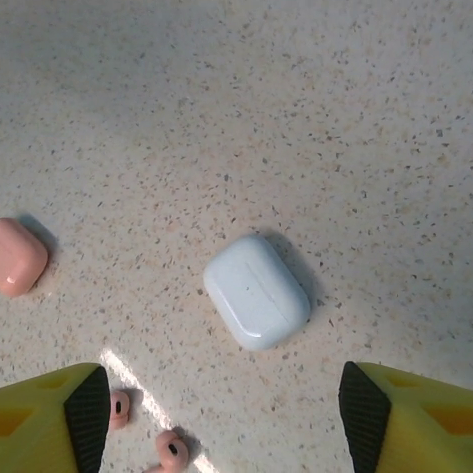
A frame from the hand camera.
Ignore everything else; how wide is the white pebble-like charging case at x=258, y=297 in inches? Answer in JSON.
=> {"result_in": 1.7}
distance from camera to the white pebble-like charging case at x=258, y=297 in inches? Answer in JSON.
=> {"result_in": 7.9}
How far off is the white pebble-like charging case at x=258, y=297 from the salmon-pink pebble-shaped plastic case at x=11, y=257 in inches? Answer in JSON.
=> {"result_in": 7.1}
